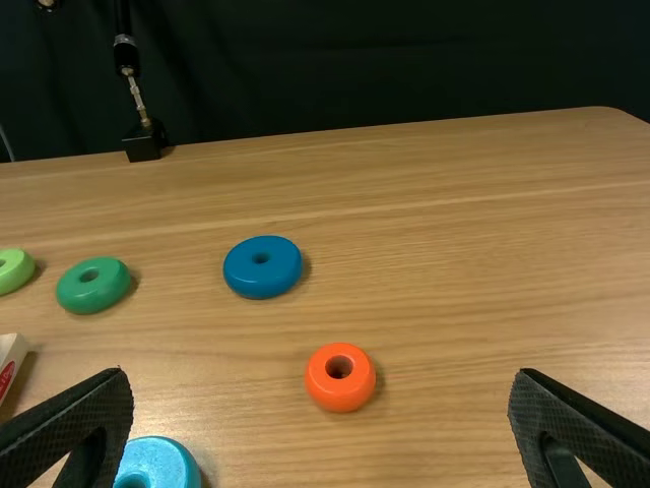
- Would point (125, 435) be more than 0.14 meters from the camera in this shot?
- no
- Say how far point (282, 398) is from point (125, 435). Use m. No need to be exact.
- 0.17 meters
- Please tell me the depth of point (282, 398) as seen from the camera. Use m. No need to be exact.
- 0.25 meters
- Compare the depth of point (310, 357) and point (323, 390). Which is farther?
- point (310, 357)
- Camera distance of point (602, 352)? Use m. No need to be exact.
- 0.26 meters
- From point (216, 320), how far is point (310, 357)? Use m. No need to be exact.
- 0.08 meters
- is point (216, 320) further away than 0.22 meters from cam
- yes
